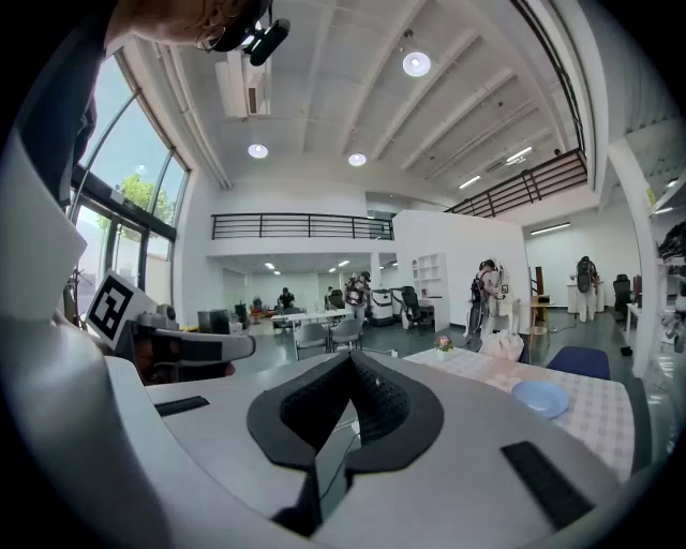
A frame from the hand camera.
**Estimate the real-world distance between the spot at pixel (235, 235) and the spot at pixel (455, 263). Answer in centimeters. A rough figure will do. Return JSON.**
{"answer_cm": 609}

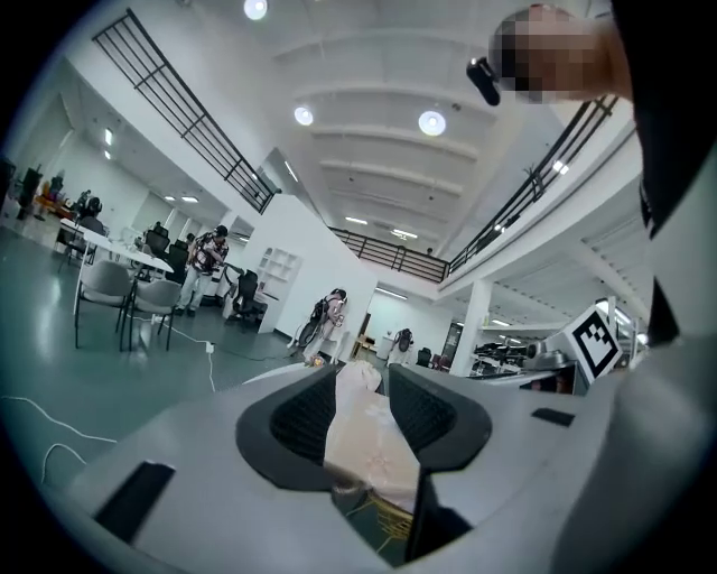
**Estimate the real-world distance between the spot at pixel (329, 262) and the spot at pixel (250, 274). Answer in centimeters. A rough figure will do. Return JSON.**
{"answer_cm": 171}

